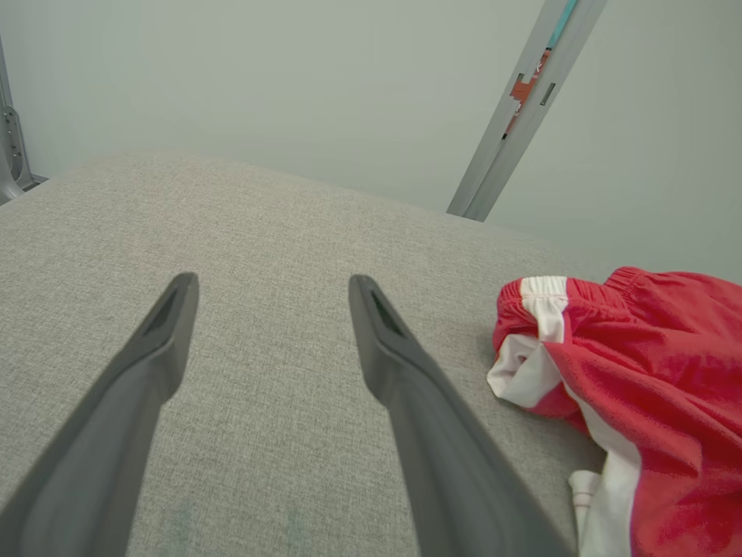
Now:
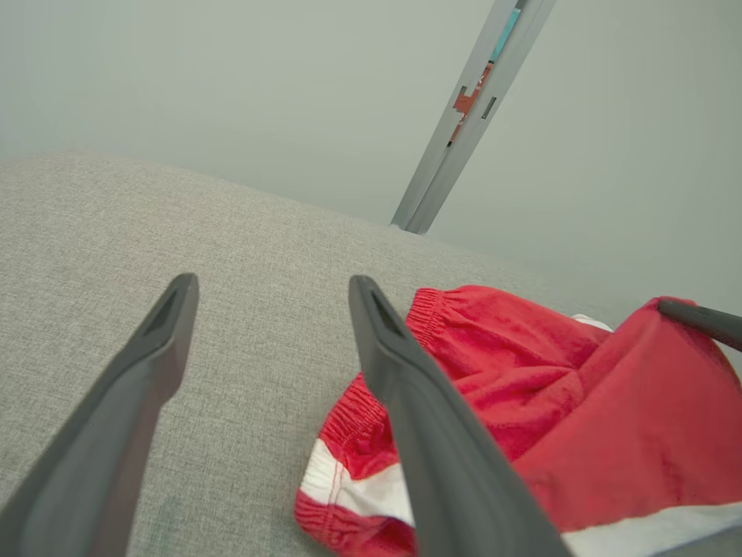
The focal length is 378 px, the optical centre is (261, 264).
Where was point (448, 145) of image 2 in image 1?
[503, 137]
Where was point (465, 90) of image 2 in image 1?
[522, 77]
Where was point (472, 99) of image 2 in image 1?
[529, 87]
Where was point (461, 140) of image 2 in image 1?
[517, 130]
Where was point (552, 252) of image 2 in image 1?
[620, 242]
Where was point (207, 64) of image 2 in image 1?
[264, 66]
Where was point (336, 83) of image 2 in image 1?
[390, 77]
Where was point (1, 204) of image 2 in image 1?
[99, 195]
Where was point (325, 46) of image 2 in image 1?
[378, 42]
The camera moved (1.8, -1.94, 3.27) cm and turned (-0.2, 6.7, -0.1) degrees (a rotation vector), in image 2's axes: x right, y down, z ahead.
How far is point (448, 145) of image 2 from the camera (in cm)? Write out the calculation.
In image 1: (503, 137)
Lens distortion: small
Without the rotation = (503, 137) rotated by (0.2, -6.7, 0.1) degrees = (445, 144)
Shift in x = 445 - 448 = -3 px, too small to triangulate
Depth: about 65.2 cm
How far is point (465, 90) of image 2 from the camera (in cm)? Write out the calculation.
In image 1: (522, 77)
Lens distortion: small
Without the rotation = (522, 77) rotated by (0.2, -6.7, 0.1) degrees = (462, 89)
Shift in x = 462 - 465 = -3 px, too small to triangulate
Depth: about 59.9 cm
